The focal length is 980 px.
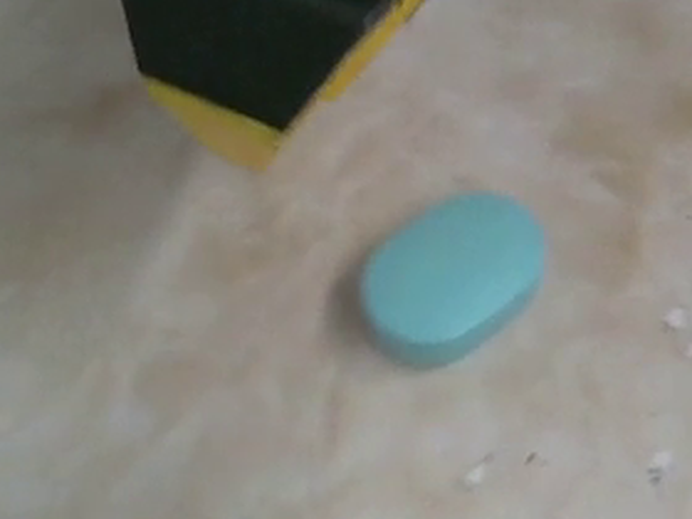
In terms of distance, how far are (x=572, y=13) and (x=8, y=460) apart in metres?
0.251

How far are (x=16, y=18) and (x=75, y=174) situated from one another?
82 mm

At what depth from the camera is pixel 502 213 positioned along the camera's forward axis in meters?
0.298

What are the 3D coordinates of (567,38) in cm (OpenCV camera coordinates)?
(8.4, -8.4, 36.1)

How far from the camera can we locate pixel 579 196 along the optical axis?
32.7 centimetres

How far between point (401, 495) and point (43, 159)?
0.176 metres

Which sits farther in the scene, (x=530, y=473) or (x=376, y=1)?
(x=530, y=473)

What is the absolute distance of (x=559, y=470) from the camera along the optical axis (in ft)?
0.925

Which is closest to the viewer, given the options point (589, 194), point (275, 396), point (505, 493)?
point (505, 493)

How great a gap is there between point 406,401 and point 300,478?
0.039 meters

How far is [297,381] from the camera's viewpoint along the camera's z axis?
304mm

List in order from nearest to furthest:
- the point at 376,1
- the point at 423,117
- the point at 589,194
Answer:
1. the point at 376,1
2. the point at 589,194
3. the point at 423,117

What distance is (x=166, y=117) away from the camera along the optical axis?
359mm

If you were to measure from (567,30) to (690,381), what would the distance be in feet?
0.479

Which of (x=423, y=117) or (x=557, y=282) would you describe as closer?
(x=557, y=282)

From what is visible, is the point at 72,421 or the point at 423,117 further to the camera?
the point at 423,117

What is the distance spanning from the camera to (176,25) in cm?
21.2

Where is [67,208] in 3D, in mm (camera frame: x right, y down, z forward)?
(-94, -17, 344)

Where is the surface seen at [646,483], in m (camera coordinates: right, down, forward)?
(0.088, 0.065, 0.278)

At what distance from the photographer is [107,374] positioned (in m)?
0.312

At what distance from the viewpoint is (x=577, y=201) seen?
0.326m

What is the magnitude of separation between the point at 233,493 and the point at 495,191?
5.14 inches

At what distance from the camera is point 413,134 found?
1.134 ft
